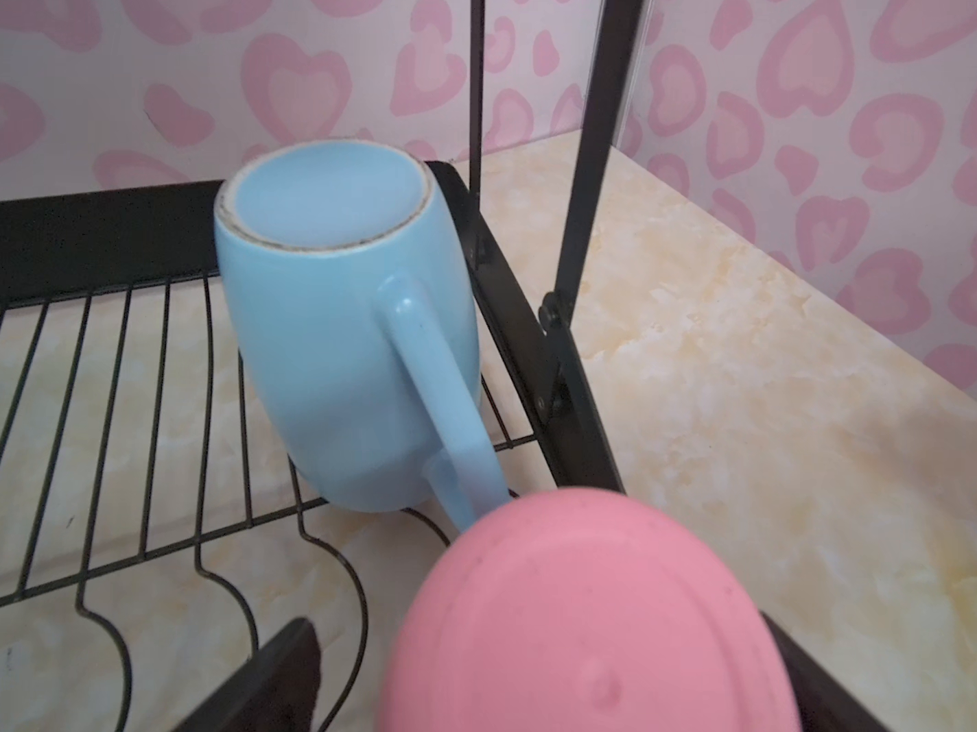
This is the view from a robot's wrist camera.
end-effector offset to the light blue mug at (337, 239) (centimetres; count left and up and forward as positive)	+5, +7, +6
lateral gap from the fingertips to the shared dish rack at (81, 465) (centimetres; use signs: + is left)	+18
the shared dish rack at (81, 465) forward offset from the gripper tips along the approach axis (centimetres)	9
